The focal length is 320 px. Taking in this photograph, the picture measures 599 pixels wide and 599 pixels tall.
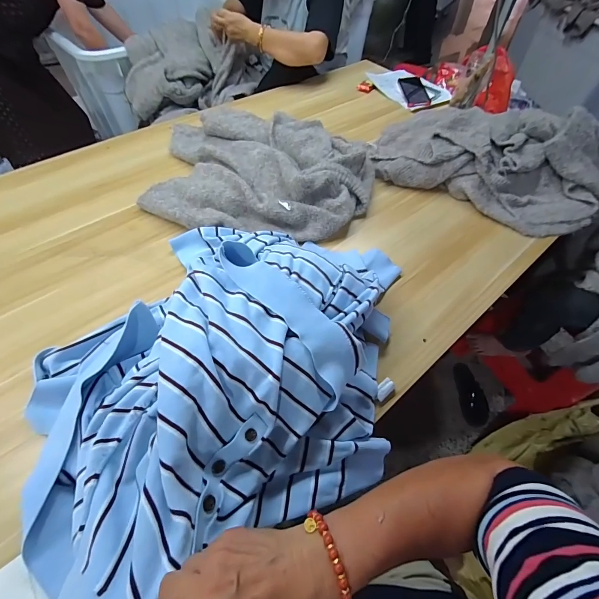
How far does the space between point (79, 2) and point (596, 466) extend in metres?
2.178

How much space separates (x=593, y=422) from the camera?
3.493ft

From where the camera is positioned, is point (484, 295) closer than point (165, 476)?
No

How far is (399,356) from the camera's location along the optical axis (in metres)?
0.547

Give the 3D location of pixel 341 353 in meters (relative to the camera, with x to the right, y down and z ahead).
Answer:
(0.056, 0.072, 0.427)

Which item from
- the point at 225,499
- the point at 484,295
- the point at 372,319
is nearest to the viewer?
the point at 225,499

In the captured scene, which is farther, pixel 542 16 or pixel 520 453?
pixel 542 16

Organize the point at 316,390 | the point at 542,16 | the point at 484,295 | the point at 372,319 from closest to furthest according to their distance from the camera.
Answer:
the point at 316,390
the point at 372,319
the point at 484,295
the point at 542,16

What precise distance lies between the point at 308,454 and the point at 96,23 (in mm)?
1870

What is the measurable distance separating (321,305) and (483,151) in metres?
0.580

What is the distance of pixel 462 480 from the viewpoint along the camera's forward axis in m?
0.288

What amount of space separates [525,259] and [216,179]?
0.702 meters

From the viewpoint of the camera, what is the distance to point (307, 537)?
25.7 cm

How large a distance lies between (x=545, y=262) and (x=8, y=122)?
1884 millimetres

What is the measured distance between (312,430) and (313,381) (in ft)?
0.226

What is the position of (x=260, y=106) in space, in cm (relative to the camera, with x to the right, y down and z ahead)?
(-13.2, -65.7, 109.0)

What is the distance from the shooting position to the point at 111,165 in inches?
33.01

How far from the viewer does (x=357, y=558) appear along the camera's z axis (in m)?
0.252

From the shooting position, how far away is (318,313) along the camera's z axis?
43.6 centimetres

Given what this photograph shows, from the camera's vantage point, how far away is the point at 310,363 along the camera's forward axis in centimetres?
40.1

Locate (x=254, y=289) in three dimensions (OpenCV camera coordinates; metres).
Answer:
(-0.060, -0.013, 0.428)

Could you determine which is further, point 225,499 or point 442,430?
point 442,430

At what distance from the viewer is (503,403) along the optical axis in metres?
1.208
